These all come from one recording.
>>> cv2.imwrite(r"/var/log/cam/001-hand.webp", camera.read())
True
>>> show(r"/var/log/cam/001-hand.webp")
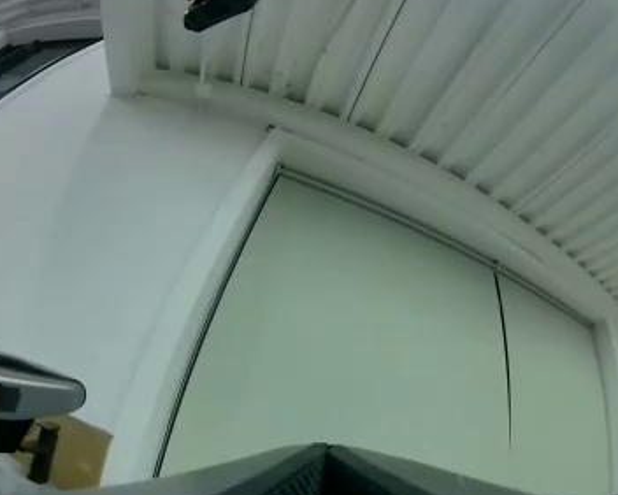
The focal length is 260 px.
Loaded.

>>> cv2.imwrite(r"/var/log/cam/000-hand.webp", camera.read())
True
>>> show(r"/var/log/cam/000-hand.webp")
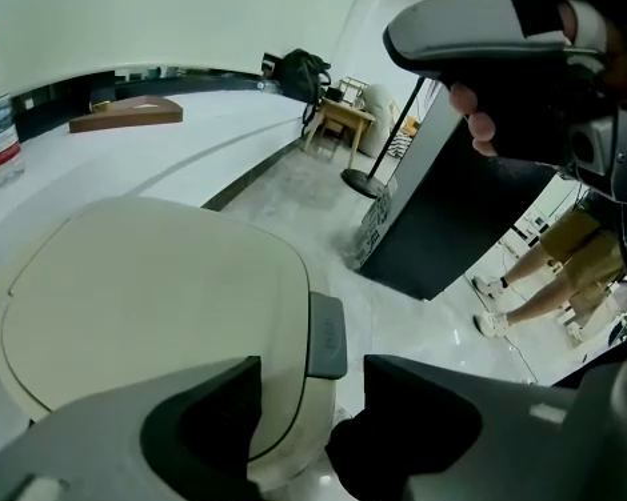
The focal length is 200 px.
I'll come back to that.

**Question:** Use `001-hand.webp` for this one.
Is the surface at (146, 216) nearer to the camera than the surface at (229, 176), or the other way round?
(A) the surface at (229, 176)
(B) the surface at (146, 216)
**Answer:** (B)

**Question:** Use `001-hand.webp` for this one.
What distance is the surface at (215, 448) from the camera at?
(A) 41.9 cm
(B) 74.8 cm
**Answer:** (B)

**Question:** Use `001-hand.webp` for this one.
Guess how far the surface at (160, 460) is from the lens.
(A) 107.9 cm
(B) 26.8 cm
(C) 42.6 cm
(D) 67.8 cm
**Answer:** (D)

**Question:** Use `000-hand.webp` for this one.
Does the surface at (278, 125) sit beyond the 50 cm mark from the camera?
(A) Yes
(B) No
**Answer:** (A)

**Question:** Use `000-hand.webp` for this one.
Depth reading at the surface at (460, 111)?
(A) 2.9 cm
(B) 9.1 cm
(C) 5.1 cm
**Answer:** (B)

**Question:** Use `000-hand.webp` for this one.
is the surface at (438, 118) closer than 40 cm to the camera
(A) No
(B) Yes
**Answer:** (A)

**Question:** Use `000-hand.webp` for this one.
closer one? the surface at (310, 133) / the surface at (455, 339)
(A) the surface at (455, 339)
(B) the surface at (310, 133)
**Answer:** (A)

